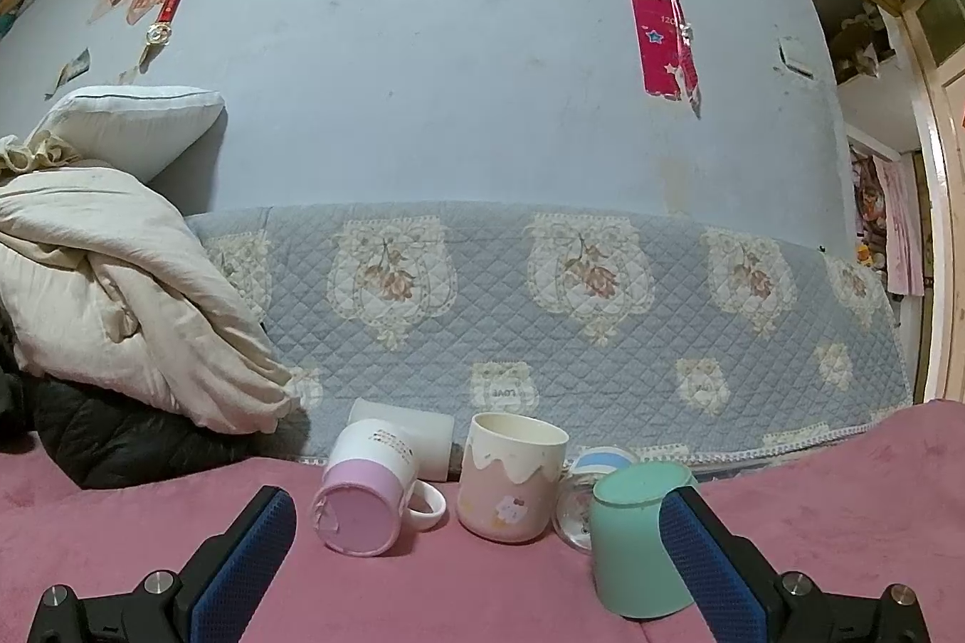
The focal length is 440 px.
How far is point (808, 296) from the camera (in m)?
0.609
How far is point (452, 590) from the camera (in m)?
0.265
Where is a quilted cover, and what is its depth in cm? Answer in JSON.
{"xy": [662, 336], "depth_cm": 59.8}
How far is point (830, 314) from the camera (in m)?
0.599
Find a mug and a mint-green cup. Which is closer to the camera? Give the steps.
Mug: at (512, 455), depth ≈ 32.4 cm
Mint-green cup: at (639, 580), depth ≈ 25.0 cm
Depths: 25.0 < 32.4
Closer: mint-green cup
